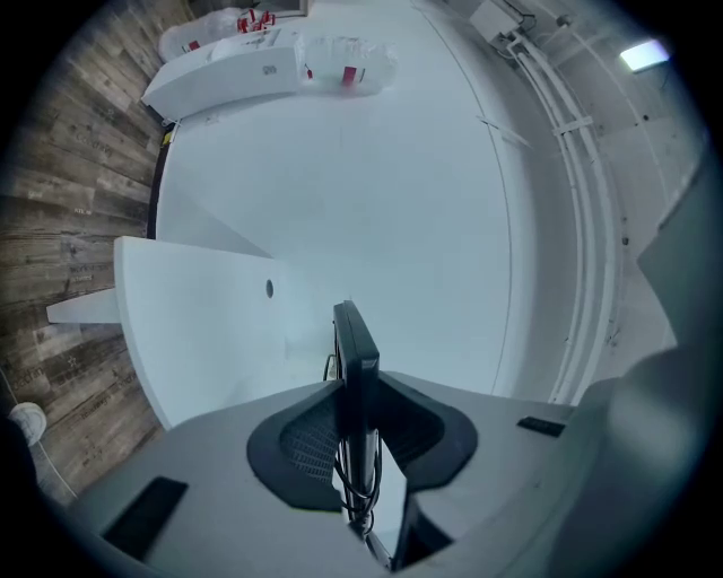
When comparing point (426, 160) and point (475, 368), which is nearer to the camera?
point (426, 160)

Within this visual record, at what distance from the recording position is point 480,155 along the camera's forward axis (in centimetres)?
84.0

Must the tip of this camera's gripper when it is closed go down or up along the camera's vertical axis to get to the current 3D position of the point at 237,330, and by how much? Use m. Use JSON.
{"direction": "down", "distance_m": 0.045}

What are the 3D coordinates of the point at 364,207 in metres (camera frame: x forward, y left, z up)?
(0.743, -0.013, 0.382)

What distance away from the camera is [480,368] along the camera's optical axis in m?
1.014

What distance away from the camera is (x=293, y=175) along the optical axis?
0.663m

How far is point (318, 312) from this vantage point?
751 millimetres

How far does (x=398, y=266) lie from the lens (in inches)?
31.74

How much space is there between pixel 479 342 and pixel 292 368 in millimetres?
1146

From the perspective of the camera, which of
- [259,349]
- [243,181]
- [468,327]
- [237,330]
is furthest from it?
[468,327]

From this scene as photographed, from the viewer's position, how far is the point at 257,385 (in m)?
0.398

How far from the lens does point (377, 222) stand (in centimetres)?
76.4

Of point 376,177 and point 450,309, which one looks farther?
point 450,309

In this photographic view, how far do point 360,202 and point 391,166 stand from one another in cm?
26.8

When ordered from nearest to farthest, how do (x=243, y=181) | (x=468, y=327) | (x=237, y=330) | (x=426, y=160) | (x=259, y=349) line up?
(x=237, y=330)
(x=259, y=349)
(x=243, y=181)
(x=426, y=160)
(x=468, y=327)

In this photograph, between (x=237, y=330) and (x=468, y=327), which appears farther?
(x=468, y=327)

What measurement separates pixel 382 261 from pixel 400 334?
38.5 cm

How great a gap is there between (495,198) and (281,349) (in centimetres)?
152.8

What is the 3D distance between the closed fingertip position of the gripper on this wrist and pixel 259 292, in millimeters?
517

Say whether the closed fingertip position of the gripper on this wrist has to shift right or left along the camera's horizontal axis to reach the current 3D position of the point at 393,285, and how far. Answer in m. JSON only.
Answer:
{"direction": "right", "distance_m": 0.147}

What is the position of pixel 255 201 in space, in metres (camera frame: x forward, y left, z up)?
(0.643, 0.472, 0.395)

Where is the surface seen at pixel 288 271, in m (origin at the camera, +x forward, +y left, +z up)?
(0.706, 0.317, 0.079)

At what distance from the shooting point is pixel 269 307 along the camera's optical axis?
580mm

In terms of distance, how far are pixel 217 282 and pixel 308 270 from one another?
0.446 metres

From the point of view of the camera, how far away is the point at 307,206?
27.30 inches

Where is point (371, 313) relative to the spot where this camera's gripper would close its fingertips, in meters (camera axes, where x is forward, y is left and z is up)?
(0.694, -0.038, -0.060)

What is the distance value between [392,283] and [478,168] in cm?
98.2
